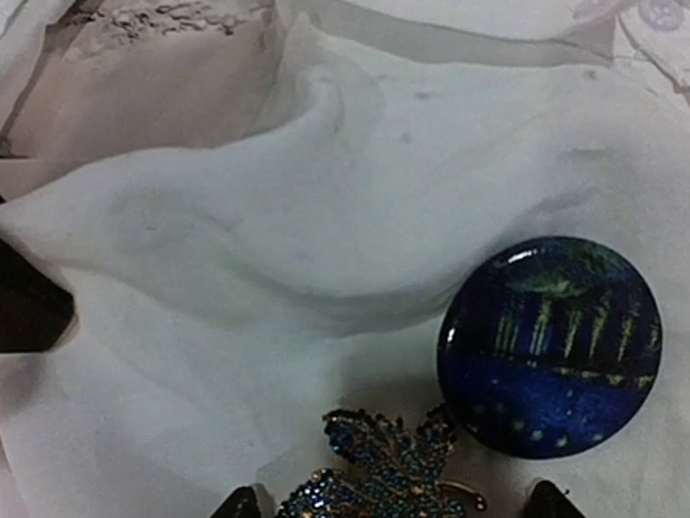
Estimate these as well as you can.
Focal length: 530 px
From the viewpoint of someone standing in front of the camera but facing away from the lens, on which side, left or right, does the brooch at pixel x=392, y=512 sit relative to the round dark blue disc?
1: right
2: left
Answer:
2
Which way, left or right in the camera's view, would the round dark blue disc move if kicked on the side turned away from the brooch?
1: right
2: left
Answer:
2
